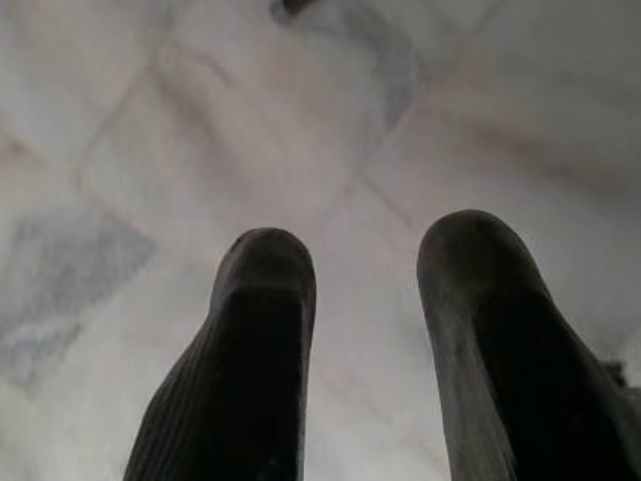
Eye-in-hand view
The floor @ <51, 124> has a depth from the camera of 0.713 metres.
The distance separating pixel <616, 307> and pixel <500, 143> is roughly 0.195 metres.
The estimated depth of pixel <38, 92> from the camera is 0.718 metres.
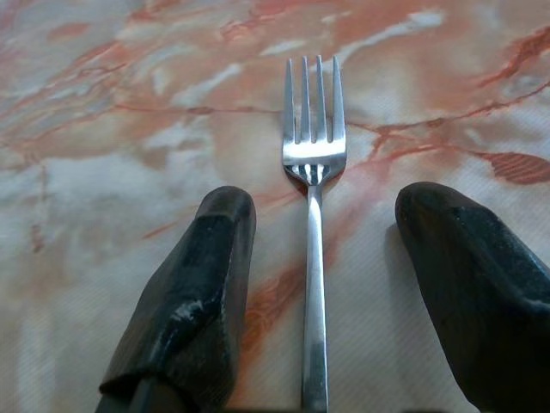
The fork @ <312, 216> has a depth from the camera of 0.109 metres.
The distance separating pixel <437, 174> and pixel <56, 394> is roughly 0.134 metres.
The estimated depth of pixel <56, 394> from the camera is 0.094 metres.
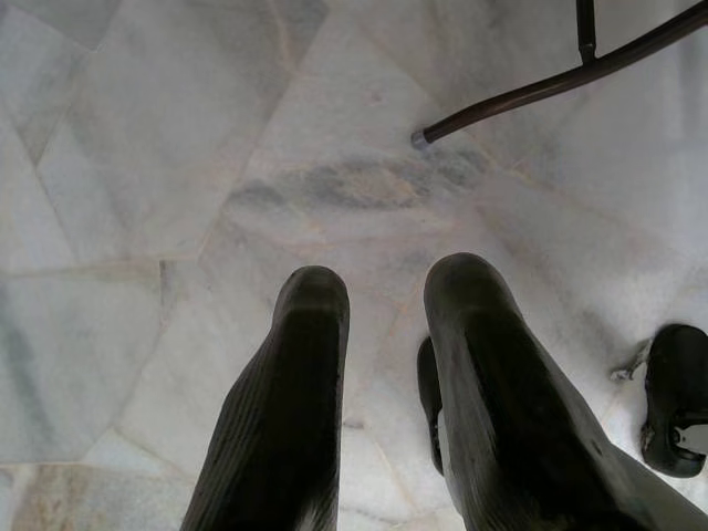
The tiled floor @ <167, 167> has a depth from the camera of 0.678 metres.
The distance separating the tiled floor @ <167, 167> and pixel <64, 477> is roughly 0.492 metres.
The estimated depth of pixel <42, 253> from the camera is 0.702 metres.
